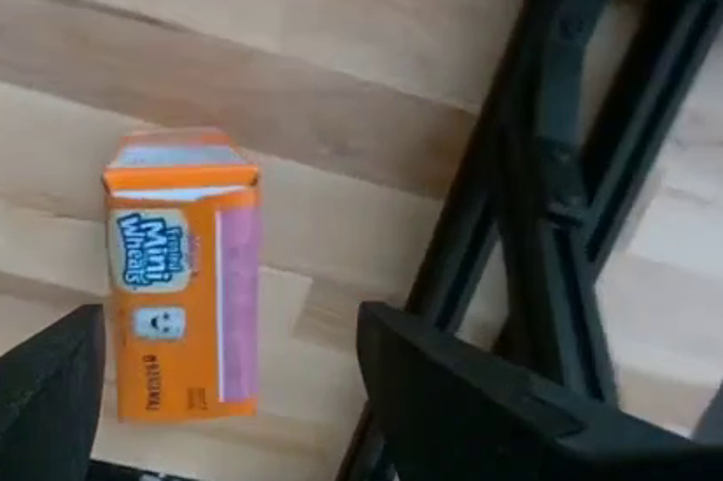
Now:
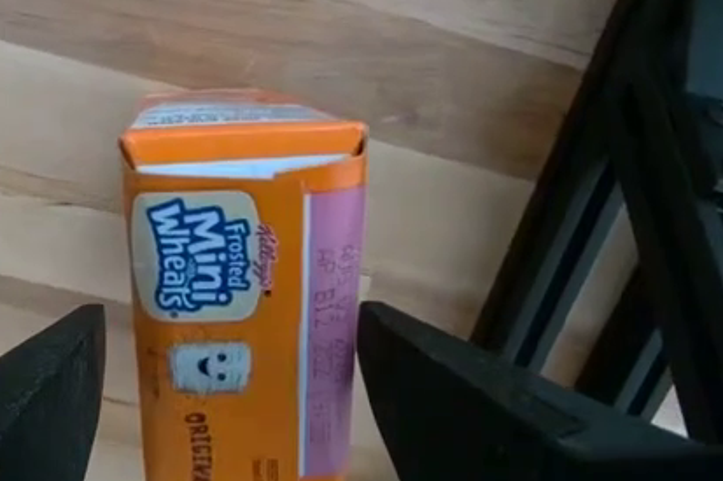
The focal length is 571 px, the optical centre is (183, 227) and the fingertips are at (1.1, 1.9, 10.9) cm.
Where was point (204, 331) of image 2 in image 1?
[154, 298]
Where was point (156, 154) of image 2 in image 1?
[123, 184]
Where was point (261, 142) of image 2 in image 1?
[190, 177]
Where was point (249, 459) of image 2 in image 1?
[185, 387]
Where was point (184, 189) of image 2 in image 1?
[141, 207]
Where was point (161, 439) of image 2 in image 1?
[127, 375]
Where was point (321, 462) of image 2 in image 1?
[236, 391]
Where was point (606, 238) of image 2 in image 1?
[494, 248]
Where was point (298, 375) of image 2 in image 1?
[216, 329]
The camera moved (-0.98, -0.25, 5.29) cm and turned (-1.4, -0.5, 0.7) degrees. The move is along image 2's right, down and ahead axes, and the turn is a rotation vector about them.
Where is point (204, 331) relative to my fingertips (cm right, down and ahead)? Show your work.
Same point in image 1: (154, 298)
Lens distortion: small
With the camera's turn undone = (154, 298) rotated by (1.4, 0.5, -0.7) degrees = (160, 284)
Shift in y = 284 − 331 = -47 px
Pixels from centre = 284 − 227 = 57 px
Depth = (focal length × move down − pixels from centre × move ahead) / shift = (571 × (-0.25) − 57 × 5.29) / (-47) = (-142.75 − 301.53) / (-47) = -444.28 / (-47) = 9.5 cm
Right of the camera = (x − centre x) × depth / focal length = (204 − 183) × 9.5 / 571 = 0.3 cm
Down from the camera = (y − centre y) × depth / focal length = (331 − 227) × 9.5 / 571 = 1.7 cm
Offset = (right, down, depth) − fingertips = (0.3, 1.7, 9.5) − (1.1, 1.9, 10.9) = (-0.8, -0.2, -1.4) cm
Between the fingers? yes
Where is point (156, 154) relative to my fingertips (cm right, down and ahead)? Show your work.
Same point in image 1: (123, 184)
Lens distortion: small
With the camera's turn undone = (123, 184) rotated by (1.4, 0.5, -0.7) degrees = (127, 171)
Shift in x = 127 − 156 = -29 px
Pixels from centre = 127 − 183 = -56 px
Depth = (focal length × move right − pixels from centre × move ahead) / shift = (571 × (-0.98) − (-56) × 5.29) / (-29) = (-559.58 − (-296.24)) / (-29) = -263.34 / (-29) = 9.1 cm
Right of the camera = (x − centre x) × depth / focal length = (156 − 183) × 9.1 / 571 = -0.4 cm
Down from the camera = (y − centre y) × depth / focal length = (154 − 227) × 9.1 / 571 = -1.2 cm
Offset = (right, down, depth) − fingertips = (-0.4, -1.2, 9.1) − (1.1, 1.9, 10.9) = (-1.5, -3.1, -1.8) cm
Between the fingers? no
